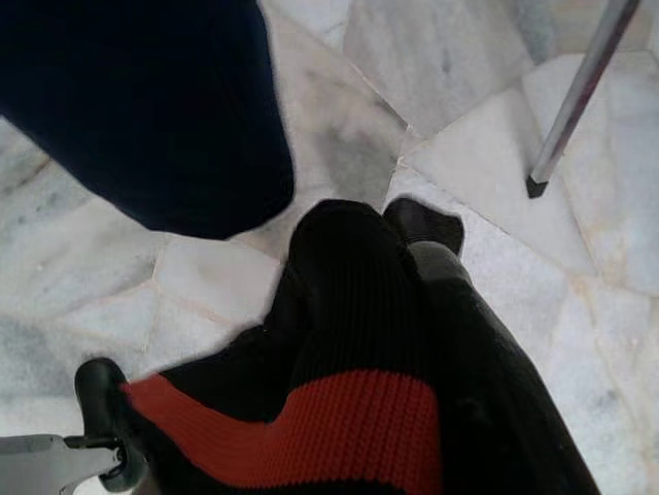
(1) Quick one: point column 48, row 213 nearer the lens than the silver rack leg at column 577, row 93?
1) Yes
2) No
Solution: 2)
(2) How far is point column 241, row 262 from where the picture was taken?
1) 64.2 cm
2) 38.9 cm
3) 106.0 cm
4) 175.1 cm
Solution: 1)
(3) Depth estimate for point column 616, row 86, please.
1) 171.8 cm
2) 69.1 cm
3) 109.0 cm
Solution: 2)
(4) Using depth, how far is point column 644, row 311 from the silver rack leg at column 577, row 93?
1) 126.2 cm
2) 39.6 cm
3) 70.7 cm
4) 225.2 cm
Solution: 2)
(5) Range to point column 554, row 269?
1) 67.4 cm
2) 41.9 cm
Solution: 1)
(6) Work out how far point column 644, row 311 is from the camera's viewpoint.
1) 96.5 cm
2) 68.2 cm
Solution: 2)
